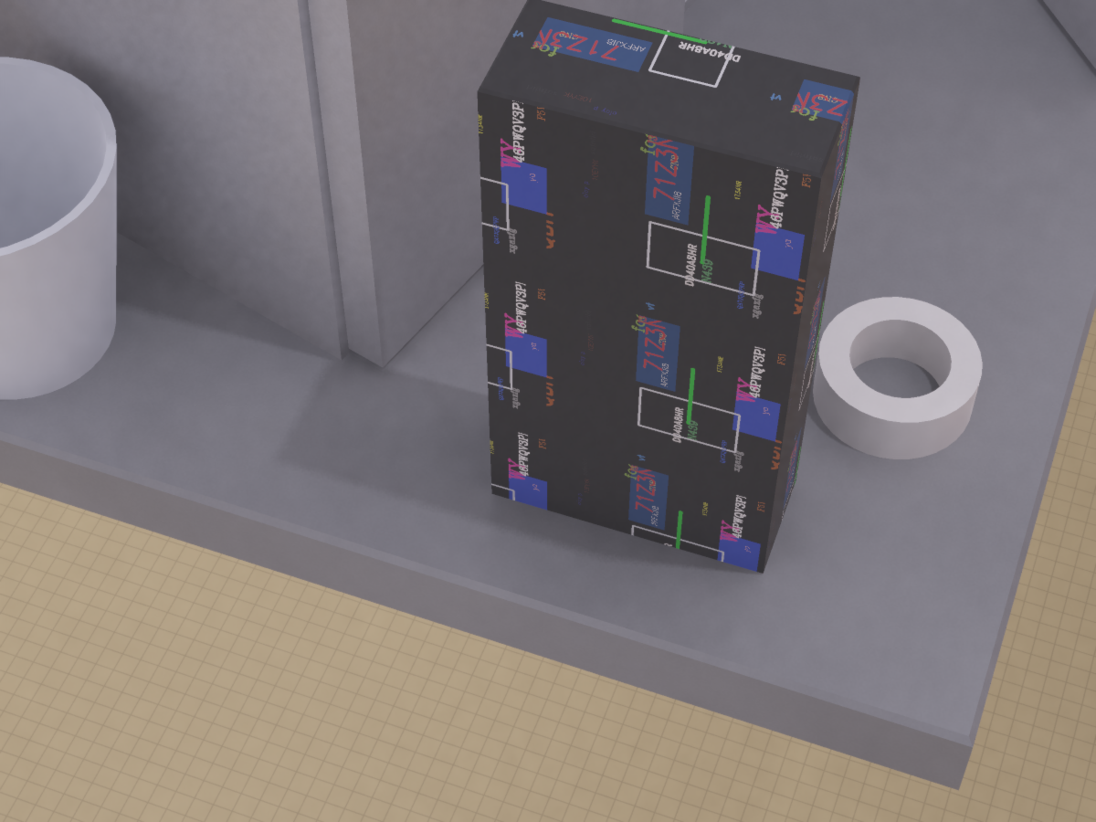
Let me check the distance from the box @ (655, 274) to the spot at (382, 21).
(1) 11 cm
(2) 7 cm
1
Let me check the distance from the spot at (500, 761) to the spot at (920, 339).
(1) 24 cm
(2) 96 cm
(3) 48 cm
2
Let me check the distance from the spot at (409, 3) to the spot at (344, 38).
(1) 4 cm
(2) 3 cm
2
